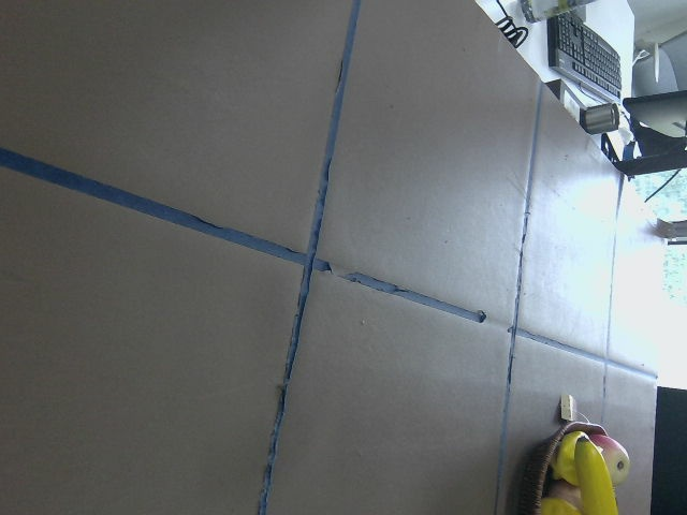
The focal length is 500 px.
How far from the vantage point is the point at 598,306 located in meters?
0.953

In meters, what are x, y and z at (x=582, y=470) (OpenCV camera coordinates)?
(0.325, 0.287, 0.680)

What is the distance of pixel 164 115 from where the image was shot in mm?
344

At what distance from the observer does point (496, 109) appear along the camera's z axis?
68.2cm

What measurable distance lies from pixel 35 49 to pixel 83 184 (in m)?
0.080

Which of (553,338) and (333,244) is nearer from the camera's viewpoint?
(333,244)

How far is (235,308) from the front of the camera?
1.247 feet

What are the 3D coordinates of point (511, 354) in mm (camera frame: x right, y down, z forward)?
(234, 132, 697)

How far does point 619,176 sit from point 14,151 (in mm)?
1117

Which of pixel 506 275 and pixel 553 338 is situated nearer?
pixel 506 275

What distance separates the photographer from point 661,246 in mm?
1313

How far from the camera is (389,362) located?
1.666ft

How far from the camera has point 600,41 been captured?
1226mm

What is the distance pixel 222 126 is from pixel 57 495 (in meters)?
0.265

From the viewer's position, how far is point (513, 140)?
0.717m

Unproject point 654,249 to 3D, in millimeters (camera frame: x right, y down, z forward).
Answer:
(784, -28, 1258)

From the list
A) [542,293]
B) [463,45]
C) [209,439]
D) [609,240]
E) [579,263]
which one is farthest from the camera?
[609,240]

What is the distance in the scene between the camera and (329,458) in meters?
0.445

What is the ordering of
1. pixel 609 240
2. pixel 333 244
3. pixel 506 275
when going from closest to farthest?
pixel 333 244 → pixel 506 275 → pixel 609 240

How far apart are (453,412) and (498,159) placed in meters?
0.342

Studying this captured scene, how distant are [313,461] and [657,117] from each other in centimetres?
104.1

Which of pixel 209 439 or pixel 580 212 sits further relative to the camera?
pixel 580 212

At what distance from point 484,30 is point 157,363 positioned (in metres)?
0.590
